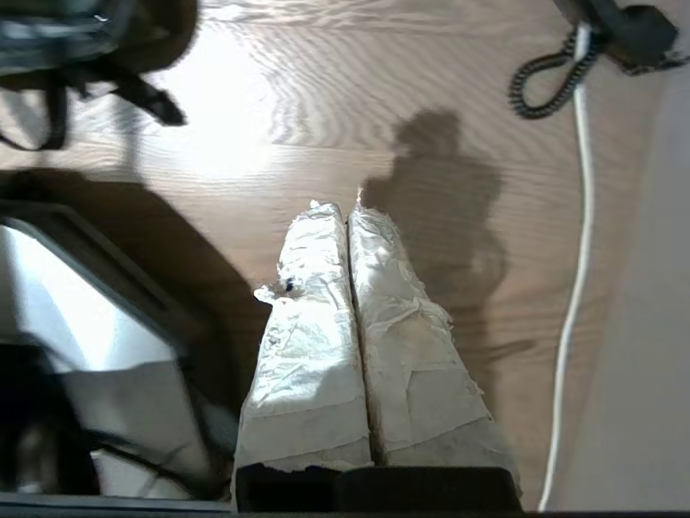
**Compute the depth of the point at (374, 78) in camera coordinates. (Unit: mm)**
Somewhere near 599 mm.

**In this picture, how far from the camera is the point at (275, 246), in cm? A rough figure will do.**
Depth: 65 cm.

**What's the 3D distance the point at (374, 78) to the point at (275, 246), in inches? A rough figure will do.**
It's about 9 in.

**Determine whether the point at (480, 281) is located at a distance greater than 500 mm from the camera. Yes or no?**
yes

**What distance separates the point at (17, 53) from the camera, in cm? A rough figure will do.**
42 cm, roughly.

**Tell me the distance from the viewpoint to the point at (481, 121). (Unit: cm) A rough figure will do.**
Around 63 cm.

